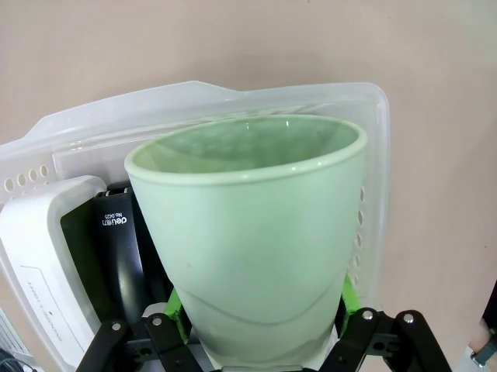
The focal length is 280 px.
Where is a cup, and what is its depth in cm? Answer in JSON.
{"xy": [249, 201], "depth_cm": 6.1}
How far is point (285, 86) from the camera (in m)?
0.167
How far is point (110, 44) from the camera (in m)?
0.156
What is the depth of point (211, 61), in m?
0.162
